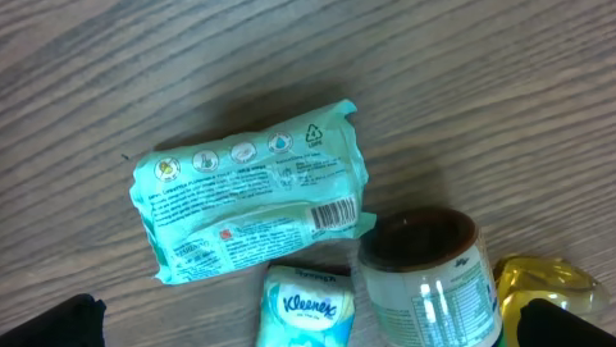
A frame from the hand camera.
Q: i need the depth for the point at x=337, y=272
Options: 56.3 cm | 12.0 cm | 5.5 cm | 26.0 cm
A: 26.0 cm
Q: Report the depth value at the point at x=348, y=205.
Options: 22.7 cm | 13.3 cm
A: 22.7 cm
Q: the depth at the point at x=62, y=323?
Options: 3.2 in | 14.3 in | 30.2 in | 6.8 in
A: 3.2 in
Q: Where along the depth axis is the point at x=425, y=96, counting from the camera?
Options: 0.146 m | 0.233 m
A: 0.233 m
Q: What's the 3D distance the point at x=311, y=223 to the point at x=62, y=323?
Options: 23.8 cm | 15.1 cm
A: 15.1 cm
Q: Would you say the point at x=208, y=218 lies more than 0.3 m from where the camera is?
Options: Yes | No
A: No
